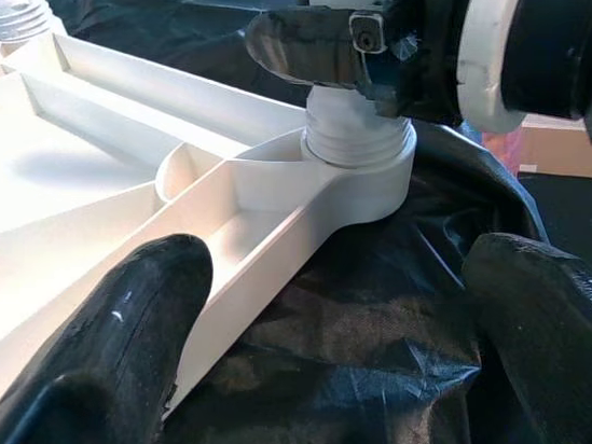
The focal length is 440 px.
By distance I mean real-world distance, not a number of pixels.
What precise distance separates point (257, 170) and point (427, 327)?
0.301ft

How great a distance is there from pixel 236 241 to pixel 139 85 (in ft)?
0.48

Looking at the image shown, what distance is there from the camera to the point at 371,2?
126mm

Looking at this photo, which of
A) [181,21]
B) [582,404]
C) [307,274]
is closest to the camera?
[582,404]

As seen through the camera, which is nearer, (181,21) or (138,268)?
(138,268)

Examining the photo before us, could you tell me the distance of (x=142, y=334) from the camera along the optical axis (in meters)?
0.07

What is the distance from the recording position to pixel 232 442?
135 millimetres

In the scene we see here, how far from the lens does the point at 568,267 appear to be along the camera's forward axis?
2.84 inches

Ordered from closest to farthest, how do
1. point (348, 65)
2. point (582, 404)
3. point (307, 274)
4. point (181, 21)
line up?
point (582, 404), point (348, 65), point (307, 274), point (181, 21)

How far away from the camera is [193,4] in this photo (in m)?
0.41

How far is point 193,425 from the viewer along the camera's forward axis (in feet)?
0.46

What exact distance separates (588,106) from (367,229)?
10.0cm

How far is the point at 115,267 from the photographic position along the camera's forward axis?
7.8 centimetres

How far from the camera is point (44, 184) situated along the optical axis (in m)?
0.23

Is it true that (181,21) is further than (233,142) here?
Yes

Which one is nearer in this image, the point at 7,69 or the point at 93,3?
the point at 7,69

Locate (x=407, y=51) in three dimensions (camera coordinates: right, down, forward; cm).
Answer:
(3.0, -4.6, 11.7)

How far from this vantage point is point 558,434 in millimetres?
70

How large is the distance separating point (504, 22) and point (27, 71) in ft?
1.00

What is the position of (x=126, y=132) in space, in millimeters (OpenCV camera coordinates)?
(-92, -49, 239)

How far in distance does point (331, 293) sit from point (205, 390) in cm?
5.8

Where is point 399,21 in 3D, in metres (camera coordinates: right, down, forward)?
(0.027, -0.052, 0.113)
